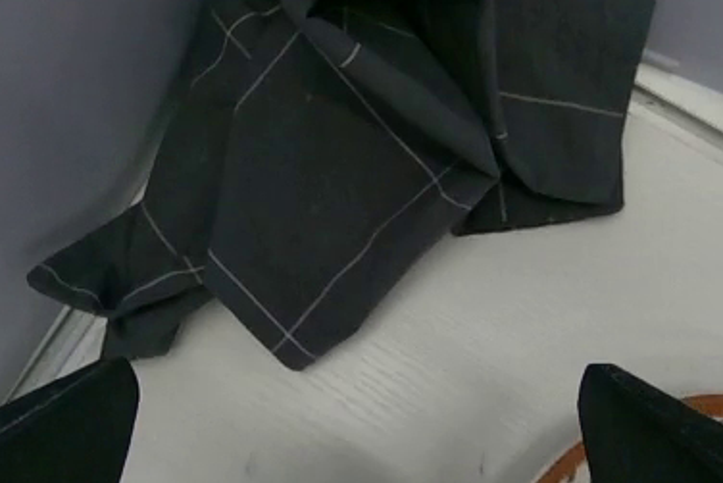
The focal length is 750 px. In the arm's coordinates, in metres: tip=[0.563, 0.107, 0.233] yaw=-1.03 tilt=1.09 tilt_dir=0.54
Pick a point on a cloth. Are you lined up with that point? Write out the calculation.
Cloth: pixel (416, 72)
Spot straight below the gripper: (380, 420)
Error right in the picture ≈ 0.015 m
Error up in the picture ≈ 0.131 m
Picture right, in the arm's axes = (cos(yaw), sin(yaw)) = (cos(-1.03), sin(-1.03)) = (0.515, -0.857)
Picture up, in the arm's axes = (-sin(yaw), cos(yaw)) = (0.857, 0.515)
Move = error right * picture right + error up * picture up = 0.015 * (0.515, -0.857) + 0.131 * (0.857, 0.515) = (0.120, 0.055) m
New position = tip + move = (0.563, 0.107) + (0.120, 0.055) = (0.683, 0.162) m
Length of the move = sqrt(0.120^2 + 0.055^2) = 0.132 m
Lined up (within 0.02 m)? 0.132 >= 0.02, so no
